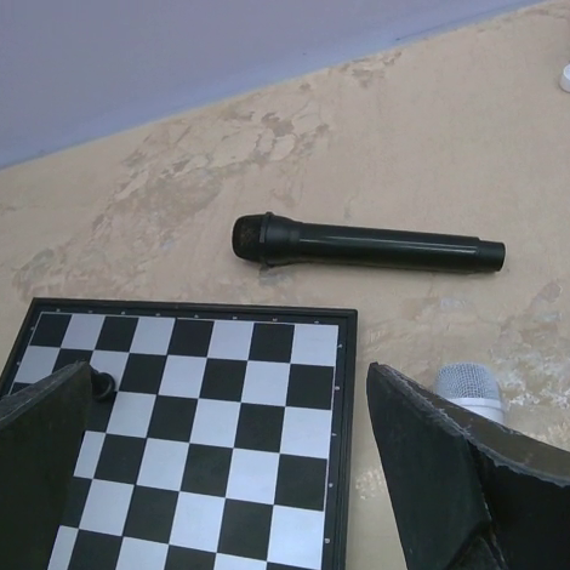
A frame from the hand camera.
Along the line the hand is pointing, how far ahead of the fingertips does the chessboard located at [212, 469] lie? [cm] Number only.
5.5
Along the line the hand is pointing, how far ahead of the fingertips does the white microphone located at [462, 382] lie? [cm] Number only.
8.8
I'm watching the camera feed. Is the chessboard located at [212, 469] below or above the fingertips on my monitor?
below
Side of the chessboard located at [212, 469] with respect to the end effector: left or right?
left
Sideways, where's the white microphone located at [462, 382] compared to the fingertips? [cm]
15.1 to the right
